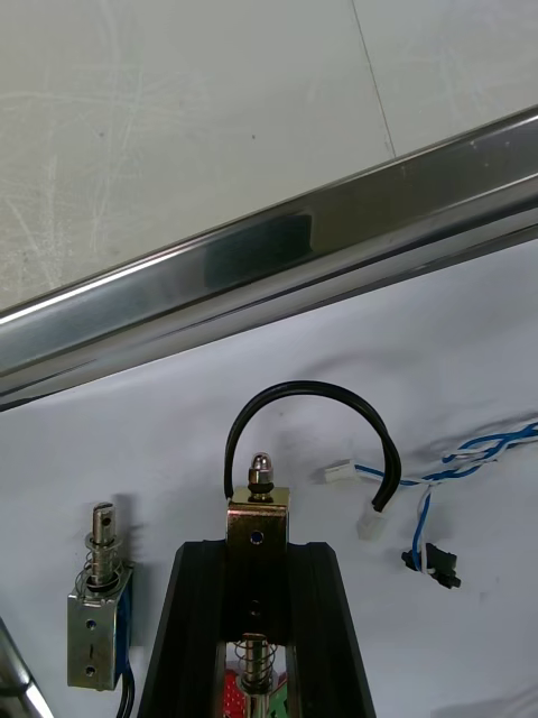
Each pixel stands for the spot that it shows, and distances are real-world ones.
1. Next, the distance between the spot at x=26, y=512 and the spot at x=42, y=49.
Roughly 123 millimeters in a straight line.
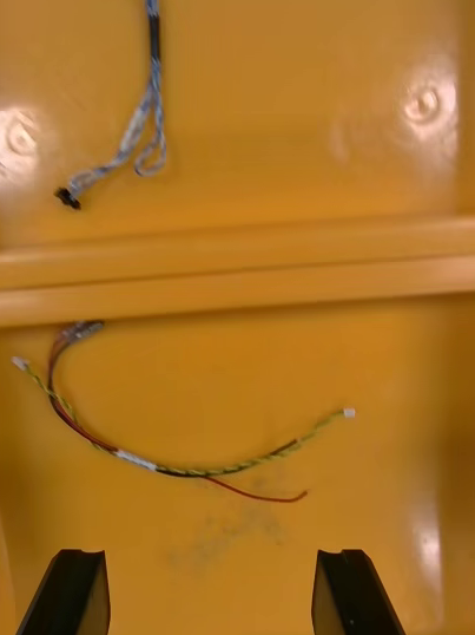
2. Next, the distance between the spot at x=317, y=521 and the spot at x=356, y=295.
Roughly 158 millimeters in a straight line.
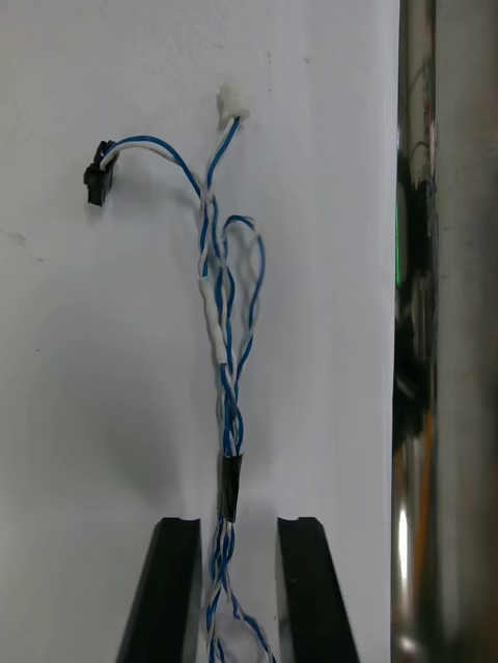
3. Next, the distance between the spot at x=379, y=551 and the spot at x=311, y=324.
Roughly 80 millimeters in a straight line.
